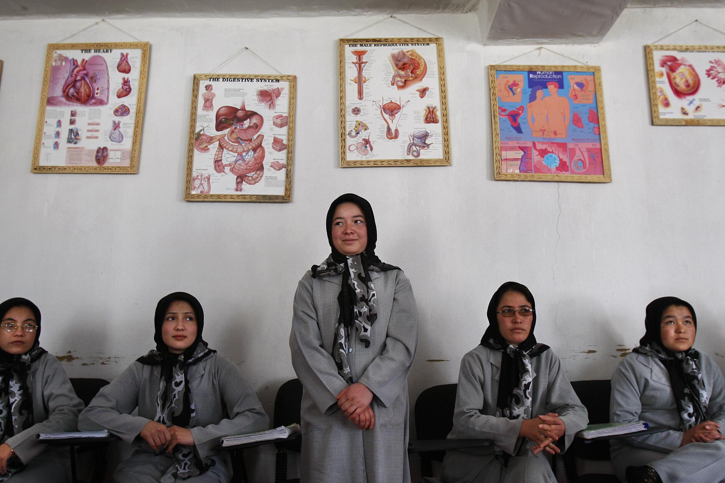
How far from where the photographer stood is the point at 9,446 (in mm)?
2177

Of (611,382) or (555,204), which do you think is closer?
(611,382)

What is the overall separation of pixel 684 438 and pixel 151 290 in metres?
2.87

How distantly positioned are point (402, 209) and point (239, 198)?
99 centimetres

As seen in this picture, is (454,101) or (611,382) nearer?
(611,382)

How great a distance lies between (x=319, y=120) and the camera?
10.8 ft

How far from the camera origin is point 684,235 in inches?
126

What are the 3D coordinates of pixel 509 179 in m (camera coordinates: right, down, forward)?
(0.90, -0.38, 3.19)

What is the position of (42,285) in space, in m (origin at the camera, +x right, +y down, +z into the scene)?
(-1.92, 0.26, 3.09)

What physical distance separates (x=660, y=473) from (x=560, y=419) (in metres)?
0.43

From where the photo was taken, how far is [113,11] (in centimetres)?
340

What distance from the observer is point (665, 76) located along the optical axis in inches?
133

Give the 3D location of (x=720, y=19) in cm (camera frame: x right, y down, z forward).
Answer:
(239, -148, 350)

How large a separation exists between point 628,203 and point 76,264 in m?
3.39

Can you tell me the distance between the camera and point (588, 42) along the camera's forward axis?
11.3 feet

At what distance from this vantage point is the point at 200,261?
311cm

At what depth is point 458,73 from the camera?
336cm

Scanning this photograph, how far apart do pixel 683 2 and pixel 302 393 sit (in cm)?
349

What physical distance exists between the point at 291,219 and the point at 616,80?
229cm

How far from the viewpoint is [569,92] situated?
333 cm
